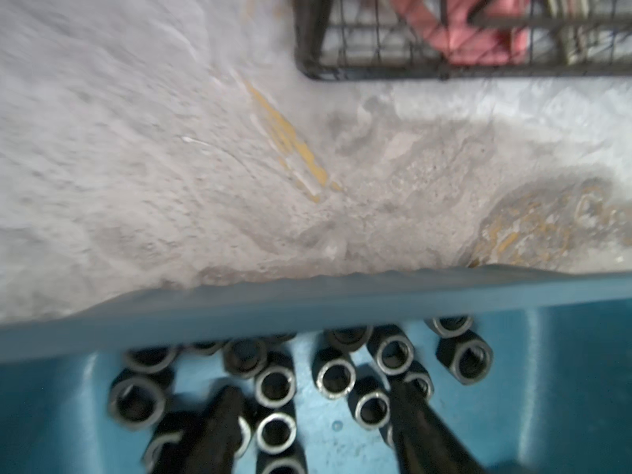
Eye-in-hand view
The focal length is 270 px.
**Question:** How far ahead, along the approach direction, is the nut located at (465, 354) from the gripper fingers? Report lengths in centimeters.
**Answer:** The nut located at (465, 354) is 2.8 cm ahead.

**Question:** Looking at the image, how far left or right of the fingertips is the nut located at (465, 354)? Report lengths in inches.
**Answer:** Looks like 2.8 in right.

